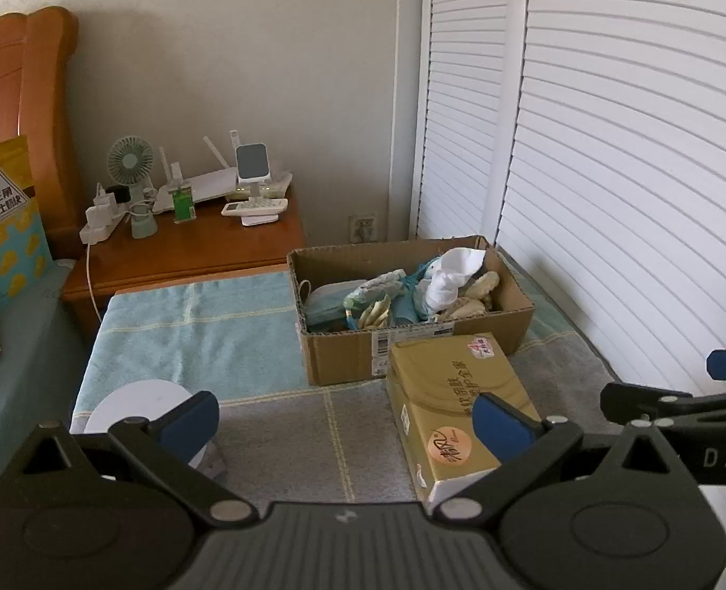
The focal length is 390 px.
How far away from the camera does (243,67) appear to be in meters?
0.79

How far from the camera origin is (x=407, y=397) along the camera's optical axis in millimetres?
280

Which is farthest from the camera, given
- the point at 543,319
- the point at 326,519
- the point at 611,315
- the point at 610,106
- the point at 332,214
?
the point at 332,214

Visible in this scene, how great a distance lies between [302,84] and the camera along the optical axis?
33.33 inches

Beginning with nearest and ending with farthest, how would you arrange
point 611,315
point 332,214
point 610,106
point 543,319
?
point 610,106 → point 611,315 → point 543,319 → point 332,214

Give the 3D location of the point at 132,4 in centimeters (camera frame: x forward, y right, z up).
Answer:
(60.3, -52.7, 68.7)

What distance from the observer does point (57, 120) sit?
1.896 feet

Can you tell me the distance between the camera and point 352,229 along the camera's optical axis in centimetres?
111.8

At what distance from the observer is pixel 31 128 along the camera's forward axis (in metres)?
0.54

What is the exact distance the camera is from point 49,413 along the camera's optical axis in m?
0.49

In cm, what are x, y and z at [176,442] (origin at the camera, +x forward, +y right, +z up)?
(9.9, -5.4, -4.3)

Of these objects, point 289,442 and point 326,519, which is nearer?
point 326,519

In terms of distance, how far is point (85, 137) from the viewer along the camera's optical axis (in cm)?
74.3

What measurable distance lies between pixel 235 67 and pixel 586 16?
76.3 cm

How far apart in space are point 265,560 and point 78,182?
0.97m

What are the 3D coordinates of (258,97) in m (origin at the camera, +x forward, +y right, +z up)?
(0.838, -0.249, 0.479)

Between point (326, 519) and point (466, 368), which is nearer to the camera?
point (326, 519)

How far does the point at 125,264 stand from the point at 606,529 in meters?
0.76

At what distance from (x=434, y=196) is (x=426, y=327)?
66.4 cm

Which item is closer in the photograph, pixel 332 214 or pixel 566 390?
pixel 566 390

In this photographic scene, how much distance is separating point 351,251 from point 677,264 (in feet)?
1.13

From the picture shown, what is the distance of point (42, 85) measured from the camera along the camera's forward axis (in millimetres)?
528

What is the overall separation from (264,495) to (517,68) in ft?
1.94
